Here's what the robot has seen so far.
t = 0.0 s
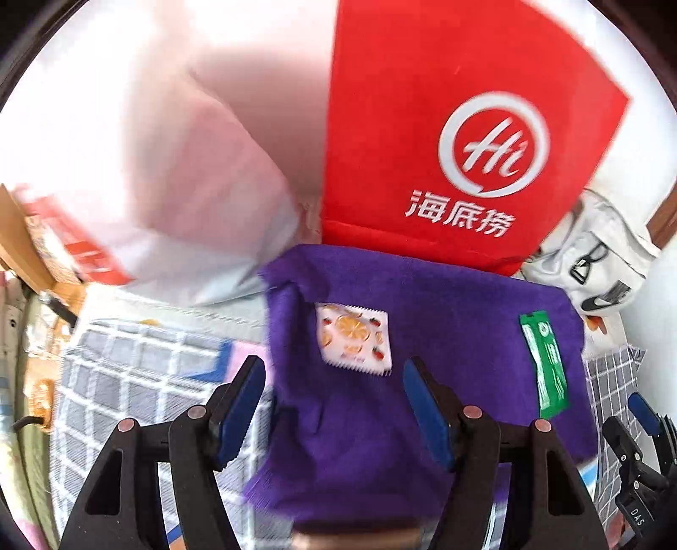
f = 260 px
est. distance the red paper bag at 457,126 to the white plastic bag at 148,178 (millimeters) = 169
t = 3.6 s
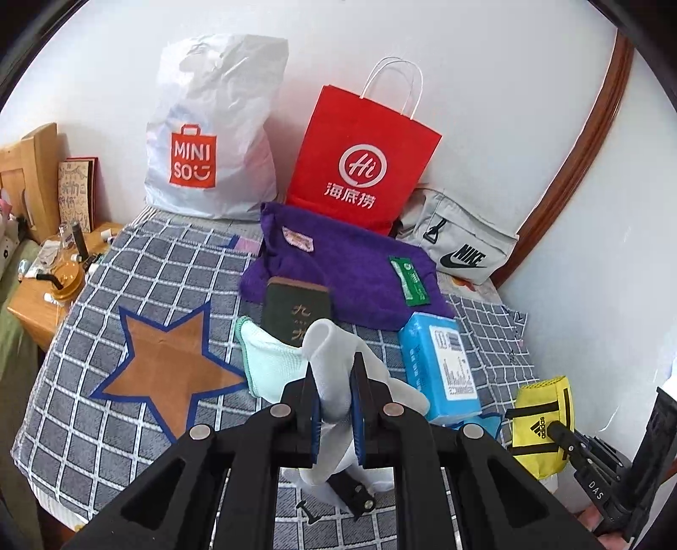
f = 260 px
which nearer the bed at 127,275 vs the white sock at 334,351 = white sock
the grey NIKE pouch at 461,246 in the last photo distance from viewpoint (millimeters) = 535
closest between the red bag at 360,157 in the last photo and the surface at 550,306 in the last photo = red bag at 360,157 in the last photo
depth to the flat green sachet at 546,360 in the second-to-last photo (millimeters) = 218
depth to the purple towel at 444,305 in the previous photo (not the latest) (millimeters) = 238
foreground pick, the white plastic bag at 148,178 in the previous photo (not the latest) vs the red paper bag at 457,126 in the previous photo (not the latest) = white plastic bag
